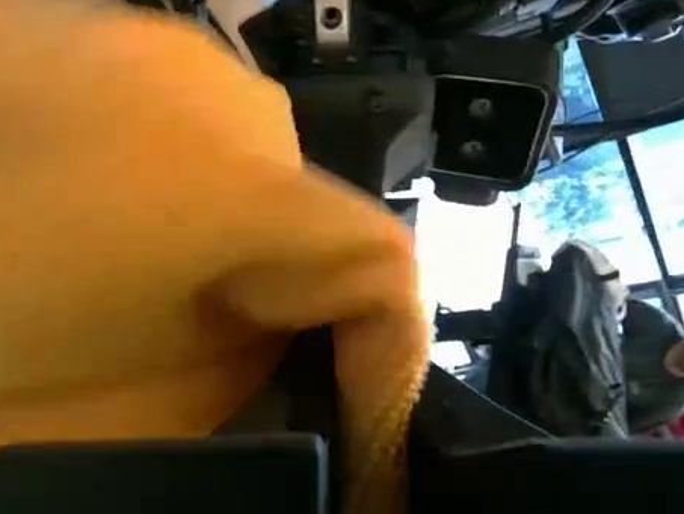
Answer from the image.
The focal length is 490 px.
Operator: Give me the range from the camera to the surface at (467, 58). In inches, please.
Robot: That's 7.4 inches.
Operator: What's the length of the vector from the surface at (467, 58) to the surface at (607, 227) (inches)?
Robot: My estimate is 152.1 inches.
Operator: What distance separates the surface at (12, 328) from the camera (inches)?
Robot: It's roughly 3.1 inches from the lens.
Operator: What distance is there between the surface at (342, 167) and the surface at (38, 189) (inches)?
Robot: About 3.2 inches.
